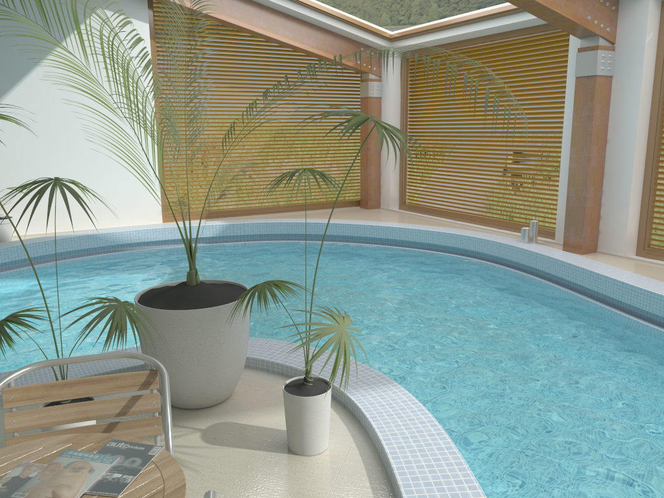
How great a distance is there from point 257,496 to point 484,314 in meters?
3.80

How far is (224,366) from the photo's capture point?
3248 millimetres

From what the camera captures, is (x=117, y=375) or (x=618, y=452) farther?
(x=618, y=452)

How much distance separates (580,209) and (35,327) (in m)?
6.35

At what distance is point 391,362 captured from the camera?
15.2 feet

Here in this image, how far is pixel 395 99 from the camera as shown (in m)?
11.0

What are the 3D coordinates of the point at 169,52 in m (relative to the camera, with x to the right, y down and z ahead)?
(-0.94, -1.13, 3.32)

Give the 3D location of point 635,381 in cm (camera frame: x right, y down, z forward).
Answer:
(225, 98, 425)

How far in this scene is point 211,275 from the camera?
7436 millimetres

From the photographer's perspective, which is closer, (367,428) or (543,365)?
(367,428)

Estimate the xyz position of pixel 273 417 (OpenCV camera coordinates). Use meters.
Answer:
(-0.33, 0.95, 3.24)

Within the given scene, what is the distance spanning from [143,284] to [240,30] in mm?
5141

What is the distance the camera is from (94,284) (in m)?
7.07

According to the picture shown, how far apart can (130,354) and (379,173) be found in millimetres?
9637

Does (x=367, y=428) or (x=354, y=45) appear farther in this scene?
(x=354, y=45)

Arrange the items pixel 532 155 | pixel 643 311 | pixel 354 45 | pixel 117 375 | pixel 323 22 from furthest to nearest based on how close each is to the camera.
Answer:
pixel 354 45, pixel 323 22, pixel 532 155, pixel 643 311, pixel 117 375

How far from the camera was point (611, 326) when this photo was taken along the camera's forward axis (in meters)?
5.43

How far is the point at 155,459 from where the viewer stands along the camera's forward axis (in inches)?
61.0

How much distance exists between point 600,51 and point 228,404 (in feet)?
19.8

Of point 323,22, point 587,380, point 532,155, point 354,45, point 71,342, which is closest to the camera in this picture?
point 587,380

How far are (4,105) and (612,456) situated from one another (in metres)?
8.90

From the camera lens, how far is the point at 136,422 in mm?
2222

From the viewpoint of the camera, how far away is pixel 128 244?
903 centimetres
